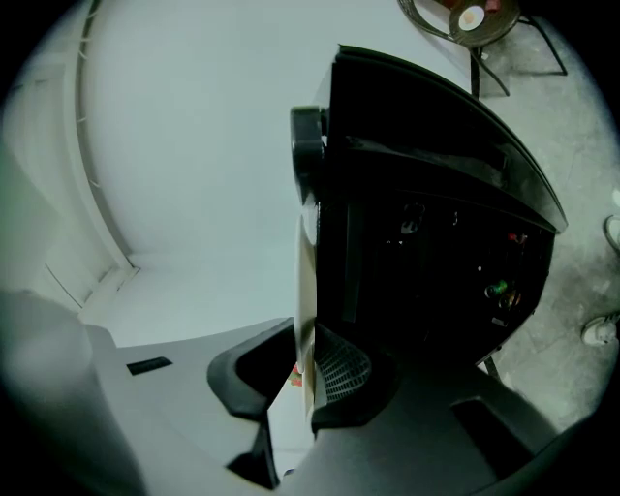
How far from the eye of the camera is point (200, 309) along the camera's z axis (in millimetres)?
678

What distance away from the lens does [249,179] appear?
663mm

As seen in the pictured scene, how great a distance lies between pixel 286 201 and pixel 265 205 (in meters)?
0.111

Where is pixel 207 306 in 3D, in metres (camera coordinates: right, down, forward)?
(-0.565, 0.336, 0.699)

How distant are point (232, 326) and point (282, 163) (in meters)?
0.830

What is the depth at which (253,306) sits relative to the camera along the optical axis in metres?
0.724

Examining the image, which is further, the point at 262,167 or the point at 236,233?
the point at 236,233

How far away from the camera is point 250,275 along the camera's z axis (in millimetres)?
888

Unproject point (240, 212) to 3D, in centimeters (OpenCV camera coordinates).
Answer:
(-37.0, -18.6, 75.0)

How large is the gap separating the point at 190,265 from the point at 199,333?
519mm

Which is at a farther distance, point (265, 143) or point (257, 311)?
point (257, 311)

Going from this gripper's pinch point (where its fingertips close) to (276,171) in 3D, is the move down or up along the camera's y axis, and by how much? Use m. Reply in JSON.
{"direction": "up", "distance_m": 0.414}

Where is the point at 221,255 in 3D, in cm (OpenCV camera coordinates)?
(-57.2, 5.6, 88.3)

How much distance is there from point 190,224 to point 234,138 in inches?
22.11

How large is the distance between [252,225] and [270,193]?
0.703 feet

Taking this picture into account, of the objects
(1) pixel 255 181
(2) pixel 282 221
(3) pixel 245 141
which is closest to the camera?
(3) pixel 245 141

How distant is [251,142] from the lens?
1.860 feet

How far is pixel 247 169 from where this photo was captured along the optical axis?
2.075ft

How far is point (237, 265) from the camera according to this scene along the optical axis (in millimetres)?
940

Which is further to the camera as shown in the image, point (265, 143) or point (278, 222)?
point (278, 222)

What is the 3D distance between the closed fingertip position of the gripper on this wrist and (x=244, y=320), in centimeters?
71.2

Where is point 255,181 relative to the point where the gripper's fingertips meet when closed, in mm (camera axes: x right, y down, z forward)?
(-258, -376, 566)

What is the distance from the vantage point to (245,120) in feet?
1.653

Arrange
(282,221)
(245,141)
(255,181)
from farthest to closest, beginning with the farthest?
(282,221) → (255,181) → (245,141)

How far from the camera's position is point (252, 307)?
0.720 m

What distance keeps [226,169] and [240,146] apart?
13.0cm
